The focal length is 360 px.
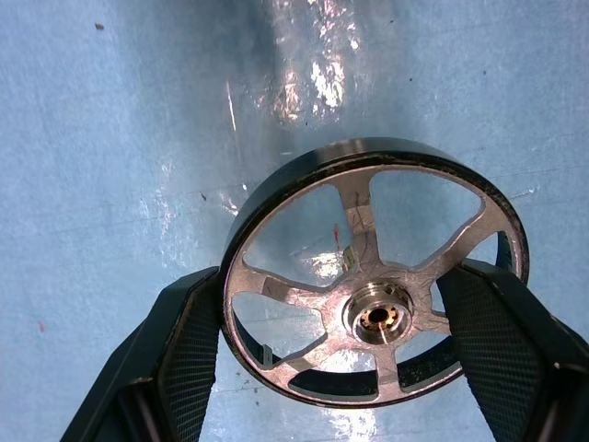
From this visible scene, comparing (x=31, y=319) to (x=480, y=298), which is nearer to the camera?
(x=480, y=298)

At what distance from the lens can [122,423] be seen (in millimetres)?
61

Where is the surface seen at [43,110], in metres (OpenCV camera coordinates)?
(-0.103, -0.047, 0.145)

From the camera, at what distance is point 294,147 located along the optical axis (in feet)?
0.466

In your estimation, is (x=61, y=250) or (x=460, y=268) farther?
(x=61, y=250)

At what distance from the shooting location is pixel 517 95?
0.138 m

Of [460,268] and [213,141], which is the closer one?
[460,268]

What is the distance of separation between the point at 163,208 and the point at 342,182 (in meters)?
0.098

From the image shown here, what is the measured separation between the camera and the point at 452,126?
0.141 metres

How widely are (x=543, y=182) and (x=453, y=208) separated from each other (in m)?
0.036

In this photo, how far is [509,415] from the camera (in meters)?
0.070

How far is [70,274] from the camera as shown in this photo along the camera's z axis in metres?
0.159

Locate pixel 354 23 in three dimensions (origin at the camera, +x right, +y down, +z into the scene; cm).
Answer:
(2.2, -7.6, 13.4)

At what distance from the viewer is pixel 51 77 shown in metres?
0.142

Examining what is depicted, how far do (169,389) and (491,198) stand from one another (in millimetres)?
77

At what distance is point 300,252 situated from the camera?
15.2cm

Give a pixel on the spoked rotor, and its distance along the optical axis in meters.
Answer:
[361, 226], 0.085 meters
